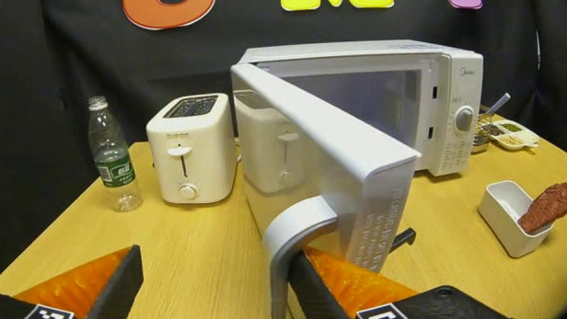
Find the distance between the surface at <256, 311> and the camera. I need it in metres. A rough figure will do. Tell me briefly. Roughly 0.28 m.
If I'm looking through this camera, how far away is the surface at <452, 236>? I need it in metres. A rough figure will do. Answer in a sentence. I'd estimate 0.35 m.
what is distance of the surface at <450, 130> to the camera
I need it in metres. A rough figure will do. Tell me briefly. Looks like 0.42 m.
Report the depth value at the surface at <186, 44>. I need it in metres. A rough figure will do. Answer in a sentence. The camera is 0.67 m from the surface at <186, 44>.
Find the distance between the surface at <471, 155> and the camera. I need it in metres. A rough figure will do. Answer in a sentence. It's about 0.55 m away.
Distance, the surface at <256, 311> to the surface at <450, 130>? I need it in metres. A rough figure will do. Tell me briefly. About 0.40 m apart.
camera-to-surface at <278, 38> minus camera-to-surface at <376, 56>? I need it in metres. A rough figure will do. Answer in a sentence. It's 0.33 m farther away.
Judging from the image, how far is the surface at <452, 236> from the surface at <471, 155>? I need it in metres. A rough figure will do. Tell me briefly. 0.29 m or so.
